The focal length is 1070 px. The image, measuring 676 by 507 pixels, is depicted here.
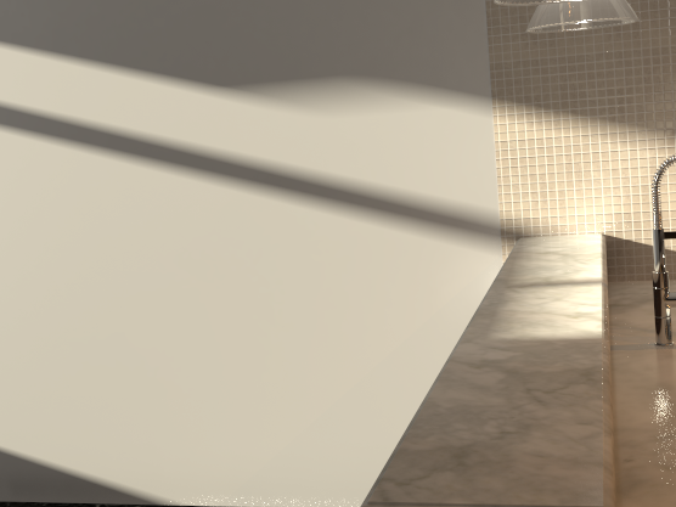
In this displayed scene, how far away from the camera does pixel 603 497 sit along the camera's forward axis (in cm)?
139

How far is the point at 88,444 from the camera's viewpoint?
15.5ft

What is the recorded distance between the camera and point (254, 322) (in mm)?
4461

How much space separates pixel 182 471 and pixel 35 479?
0.72 meters

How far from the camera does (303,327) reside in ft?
14.5

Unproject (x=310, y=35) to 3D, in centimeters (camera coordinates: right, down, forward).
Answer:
(-11, -87, 424)

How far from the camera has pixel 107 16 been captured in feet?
14.5

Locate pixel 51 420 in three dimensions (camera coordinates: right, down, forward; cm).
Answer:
(-127, 74, 475)

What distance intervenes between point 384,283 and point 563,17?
1.59 meters

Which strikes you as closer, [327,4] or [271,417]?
[327,4]

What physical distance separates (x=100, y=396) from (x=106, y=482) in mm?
383

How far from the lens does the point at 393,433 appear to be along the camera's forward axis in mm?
4388

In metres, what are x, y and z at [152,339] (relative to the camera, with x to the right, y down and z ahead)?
(-0.80, 0.37, 4.58)

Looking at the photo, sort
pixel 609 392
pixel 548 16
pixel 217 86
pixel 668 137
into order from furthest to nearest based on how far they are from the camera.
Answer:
pixel 217 86 > pixel 668 137 > pixel 548 16 > pixel 609 392

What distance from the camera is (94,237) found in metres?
4.58

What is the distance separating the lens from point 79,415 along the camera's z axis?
4.71m

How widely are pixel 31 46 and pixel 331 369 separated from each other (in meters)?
1.88

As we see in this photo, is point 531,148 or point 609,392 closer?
point 609,392

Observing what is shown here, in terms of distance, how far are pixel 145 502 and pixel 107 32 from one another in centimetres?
204

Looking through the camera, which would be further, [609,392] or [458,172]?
[458,172]

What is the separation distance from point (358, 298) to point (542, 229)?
781mm

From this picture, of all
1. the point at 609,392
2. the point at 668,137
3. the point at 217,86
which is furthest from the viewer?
the point at 217,86

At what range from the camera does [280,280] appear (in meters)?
4.41
